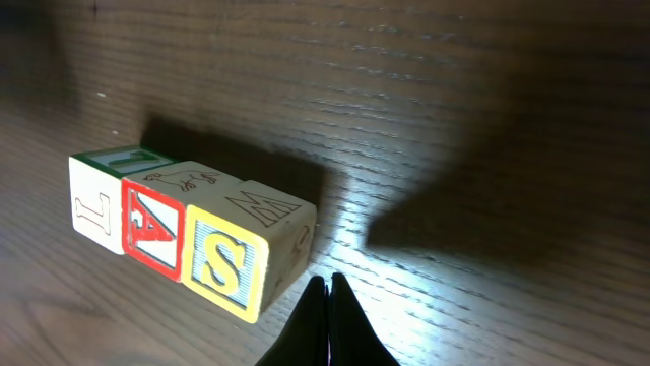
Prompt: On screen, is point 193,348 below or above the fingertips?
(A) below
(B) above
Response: (A)

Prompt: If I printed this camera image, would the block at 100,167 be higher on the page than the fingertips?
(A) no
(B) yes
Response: (B)

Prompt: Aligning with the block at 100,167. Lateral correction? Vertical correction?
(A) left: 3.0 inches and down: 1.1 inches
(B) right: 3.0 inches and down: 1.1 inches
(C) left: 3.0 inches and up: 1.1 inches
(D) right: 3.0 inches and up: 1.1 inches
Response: (C)

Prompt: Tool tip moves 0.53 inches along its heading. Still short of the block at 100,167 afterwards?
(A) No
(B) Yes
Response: (B)

